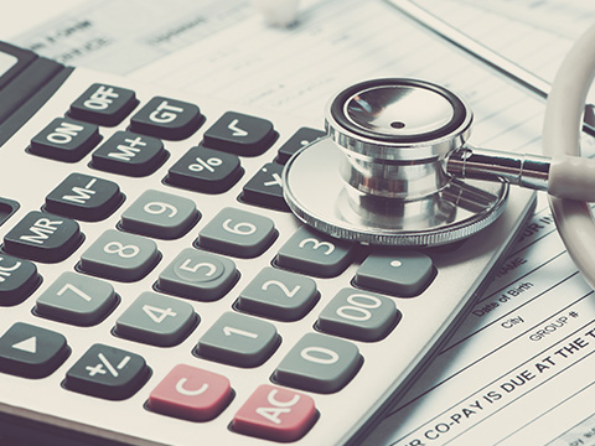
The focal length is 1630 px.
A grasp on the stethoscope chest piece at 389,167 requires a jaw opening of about 44 mm.
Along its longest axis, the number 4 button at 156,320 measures 15 mm.
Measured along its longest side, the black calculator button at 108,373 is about 15 mm.
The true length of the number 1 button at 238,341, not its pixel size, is 15 mm.
